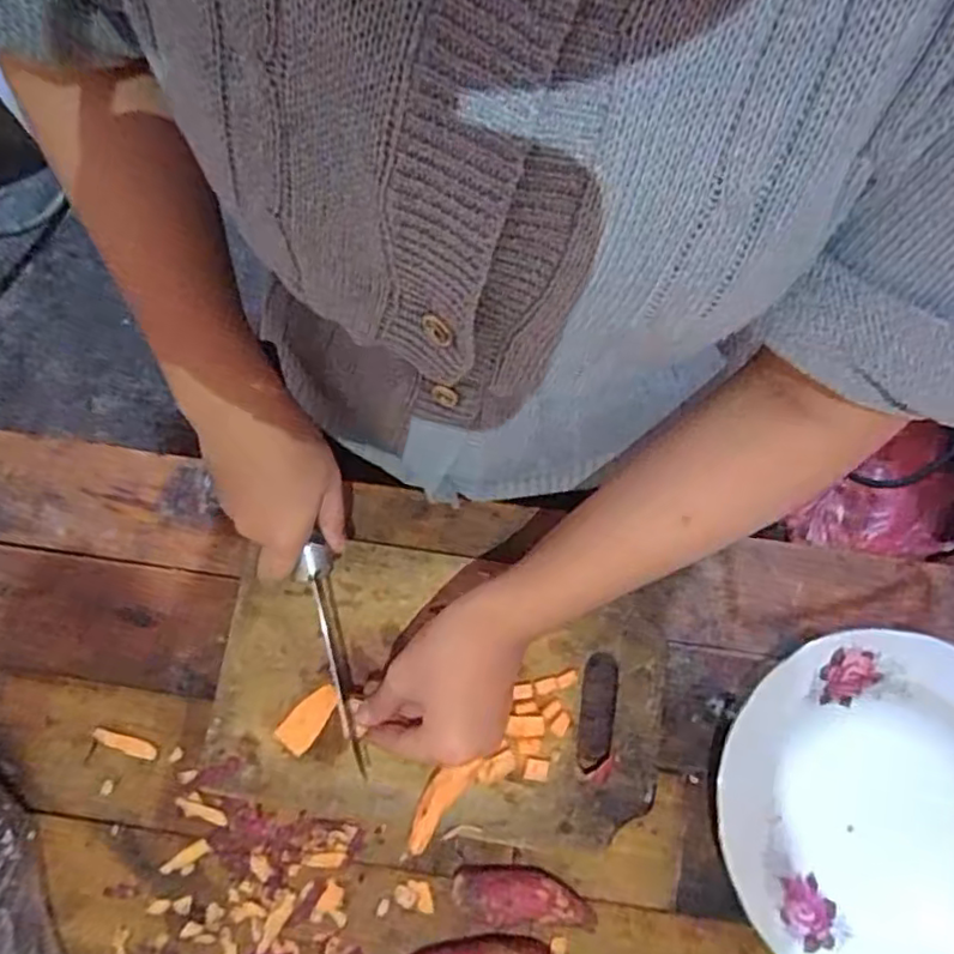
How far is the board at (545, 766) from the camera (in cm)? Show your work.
Endpoints: (222, 657), (658, 745)
Actual span ≈ 30.3 cm
Span in pixels = √((658 − 222)² + (745 − 657)²) = 445 px
Focal length ≈ 720 px
Distance = focal length × actual span ÷ span in pixels = 720 × 30.3 ÷ 445 = 49.0 cm
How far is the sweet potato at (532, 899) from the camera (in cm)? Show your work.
Endpoints: (452, 898), (584, 899)
Actual span ≈ 8.4 cm
Span in pixels = √((584 − 452)² + (899 − 898)²) = 132 px
Distance = focal length × actual span ÷ span in pixels = 720 × 8.4 ÷ 132 = 45.8 cm
